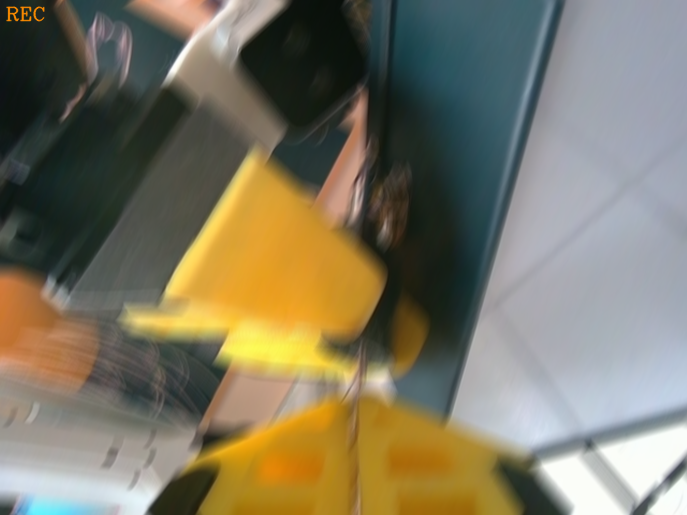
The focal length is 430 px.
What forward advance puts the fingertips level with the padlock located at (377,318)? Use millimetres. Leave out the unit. 10
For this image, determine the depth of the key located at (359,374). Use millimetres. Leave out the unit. 98
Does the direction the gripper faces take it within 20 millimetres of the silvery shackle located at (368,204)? no
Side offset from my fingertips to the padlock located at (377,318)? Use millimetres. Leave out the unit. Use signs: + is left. -5
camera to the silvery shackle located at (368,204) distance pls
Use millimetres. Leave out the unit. 104
